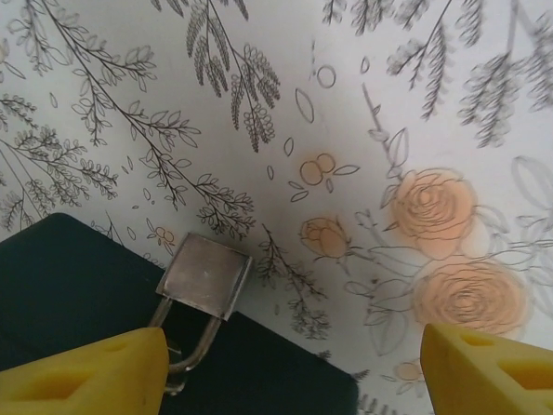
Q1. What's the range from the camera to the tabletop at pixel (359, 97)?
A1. Maybe 0.111 m.

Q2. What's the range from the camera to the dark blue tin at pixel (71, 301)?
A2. Maybe 0.134 m.

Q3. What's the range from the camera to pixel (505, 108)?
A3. Maybe 0.101 m.

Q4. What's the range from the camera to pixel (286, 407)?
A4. Maybe 0.138 m.

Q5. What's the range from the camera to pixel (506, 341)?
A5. Maybe 0.076 m.

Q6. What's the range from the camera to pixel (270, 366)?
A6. Maybe 0.150 m.

